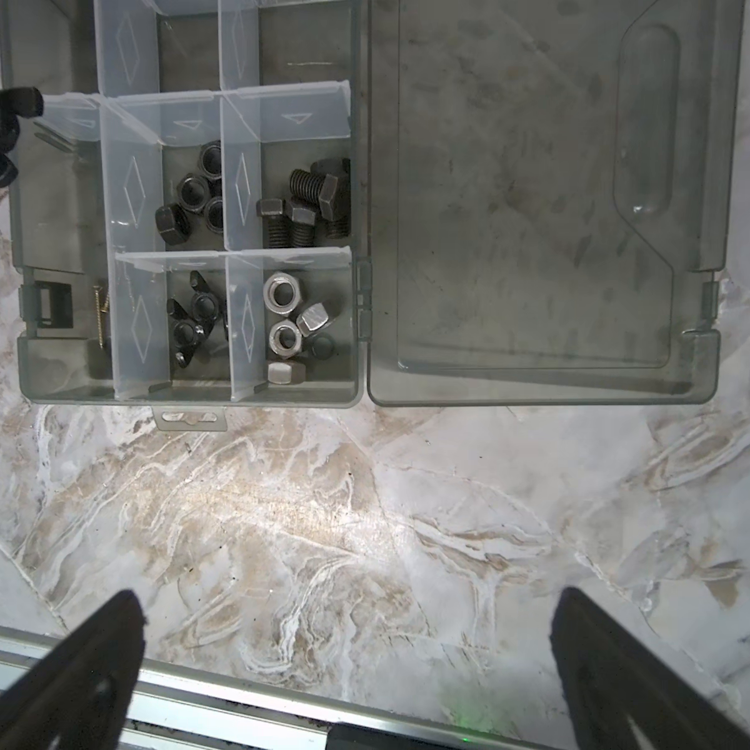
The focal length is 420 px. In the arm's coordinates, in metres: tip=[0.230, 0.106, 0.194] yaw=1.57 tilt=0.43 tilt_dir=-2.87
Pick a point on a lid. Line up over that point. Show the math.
Lid: pixel (552, 115)
Where the gripper would land: (380, 439)
Error right in the image ≈ 0.101 m
Error up in the image ≈ 0.183 m
Image right, in the arm's axes = (cos(yaw), sin(yaw)) = (cos(1.57), sin(1.57)) = (0.001, 1.000)
Image up, in the arm's axes = (-sin(yaw), cos(yaw)) = (-1.000, 0.001)
Move = error right · image right + error up · image up = 0.101 · (0.001, 1.000) + 0.183 · (-1.000, 0.001) = (-0.183, 0.101) m
Target = tip + move = (0.230, 0.106) + (-0.183, 0.101) = (0.047, 0.207) m
Length of the move = √((-0.183)² + 0.101²) = 0.209 m
Lined up already (within 0.02 m)? 0.209 ≥ 0.02, so no
